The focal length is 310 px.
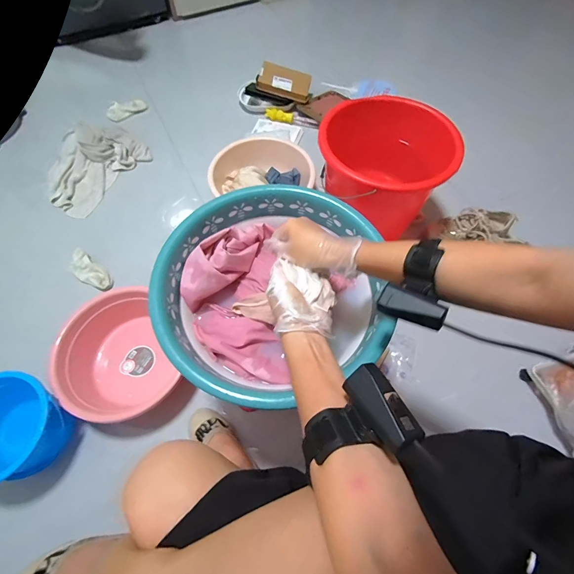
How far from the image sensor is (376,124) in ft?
2.88

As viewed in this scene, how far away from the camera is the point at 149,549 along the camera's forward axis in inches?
9.97

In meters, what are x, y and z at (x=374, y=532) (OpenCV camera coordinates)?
(0.060, 0.168, 0.216)

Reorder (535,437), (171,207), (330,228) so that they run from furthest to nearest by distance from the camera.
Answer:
(171,207)
(535,437)
(330,228)

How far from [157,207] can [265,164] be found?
393 mm

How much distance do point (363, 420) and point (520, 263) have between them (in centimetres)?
20.9

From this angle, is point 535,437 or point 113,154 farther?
point 113,154

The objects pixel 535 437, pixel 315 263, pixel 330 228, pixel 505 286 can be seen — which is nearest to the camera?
pixel 505 286

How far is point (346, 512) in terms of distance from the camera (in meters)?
0.23

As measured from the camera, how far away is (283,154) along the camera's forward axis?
1073 millimetres

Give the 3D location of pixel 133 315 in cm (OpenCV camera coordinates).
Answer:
(-43.4, 8.2, 89.1)

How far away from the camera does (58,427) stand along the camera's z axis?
68.9cm

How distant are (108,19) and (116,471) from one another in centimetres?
195.3

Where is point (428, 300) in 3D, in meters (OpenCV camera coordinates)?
(0.153, 0.015, 0.341)

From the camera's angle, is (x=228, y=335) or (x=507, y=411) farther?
(x=507, y=411)

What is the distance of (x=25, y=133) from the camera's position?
1.28 metres

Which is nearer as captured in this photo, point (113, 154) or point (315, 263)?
point (315, 263)

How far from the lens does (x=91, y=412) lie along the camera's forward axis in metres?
0.66

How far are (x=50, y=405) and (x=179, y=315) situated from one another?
1.306 feet

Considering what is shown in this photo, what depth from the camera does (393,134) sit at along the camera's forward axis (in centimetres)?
88.7

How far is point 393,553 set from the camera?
204 millimetres

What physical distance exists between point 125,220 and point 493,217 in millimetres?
1153
